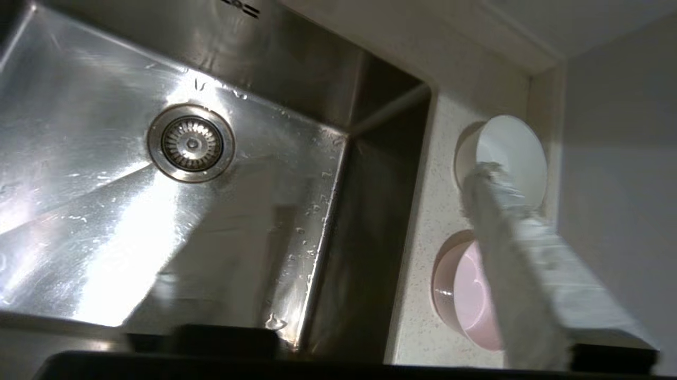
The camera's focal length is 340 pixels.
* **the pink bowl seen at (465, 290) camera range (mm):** 393
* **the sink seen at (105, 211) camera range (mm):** 447
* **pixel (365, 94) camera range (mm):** 485
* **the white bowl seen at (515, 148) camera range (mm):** 430
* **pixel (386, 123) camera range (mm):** 507
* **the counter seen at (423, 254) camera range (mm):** 382
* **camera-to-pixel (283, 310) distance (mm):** 513
